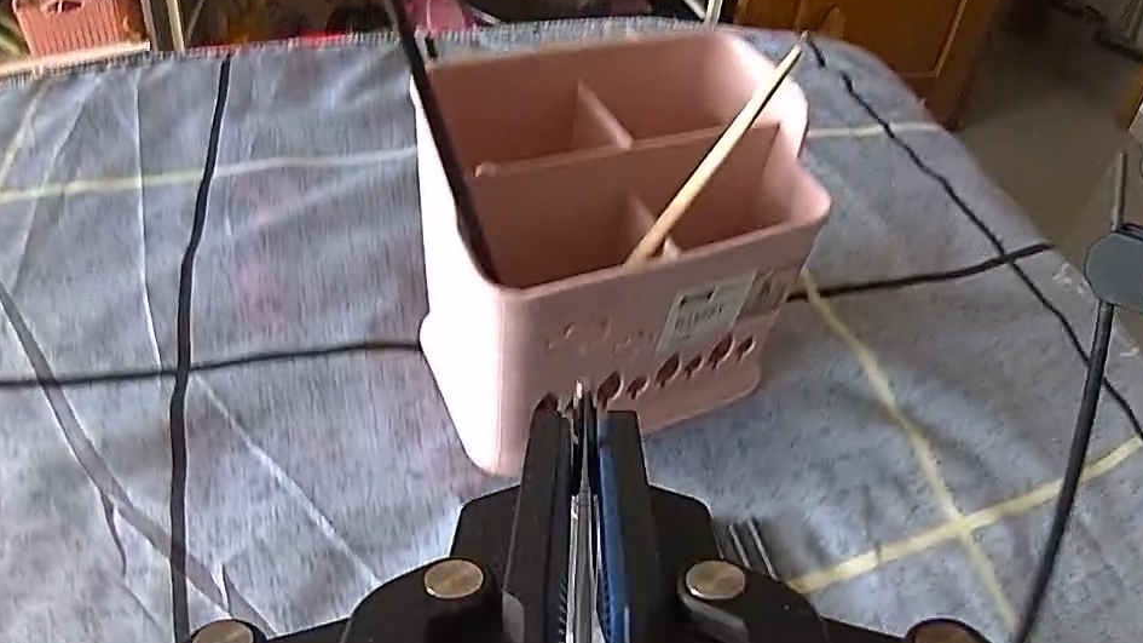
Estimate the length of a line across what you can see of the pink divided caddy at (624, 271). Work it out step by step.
True size ≈ 16.7 cm
Opposite edges: (597, 42), (644, 428)
Size in the image = √((644 - 597)² + (428 - 42)²) = 389 px
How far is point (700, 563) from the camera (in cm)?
8.2
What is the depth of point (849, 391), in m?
0.350
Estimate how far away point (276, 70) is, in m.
0.503
